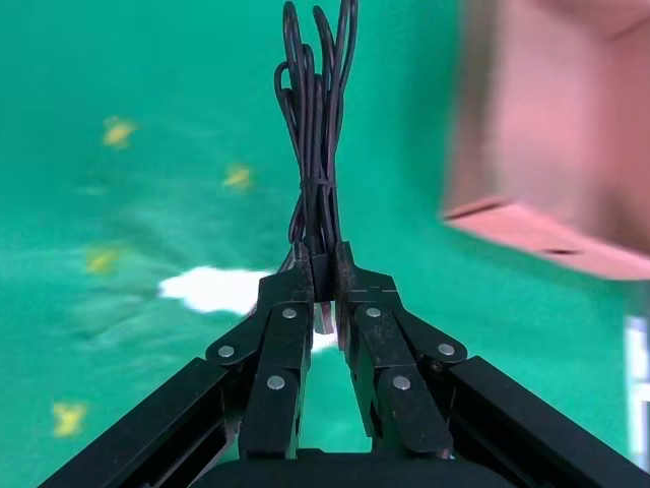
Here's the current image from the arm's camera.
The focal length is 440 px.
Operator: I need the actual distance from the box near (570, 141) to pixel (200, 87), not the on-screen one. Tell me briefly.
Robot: Around 0.322 m.
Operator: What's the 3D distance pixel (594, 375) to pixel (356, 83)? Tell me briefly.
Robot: Approximately 0.305 m.
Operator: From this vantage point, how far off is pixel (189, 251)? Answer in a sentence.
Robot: It's about 0.249 m away.
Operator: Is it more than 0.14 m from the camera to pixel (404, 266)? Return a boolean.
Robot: True
